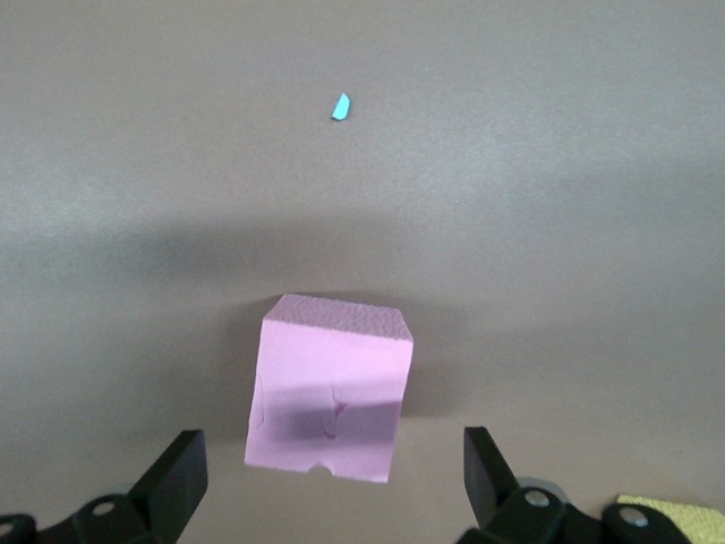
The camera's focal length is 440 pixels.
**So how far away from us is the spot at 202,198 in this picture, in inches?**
around 8.5 in

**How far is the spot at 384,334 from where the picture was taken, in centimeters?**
around 18.0 cm

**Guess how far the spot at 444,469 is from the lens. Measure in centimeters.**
around 24.2 cm

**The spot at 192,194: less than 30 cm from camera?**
yes

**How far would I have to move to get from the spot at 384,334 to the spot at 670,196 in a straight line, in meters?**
around 0.168 m

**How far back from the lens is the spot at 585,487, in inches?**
around 9.7 in

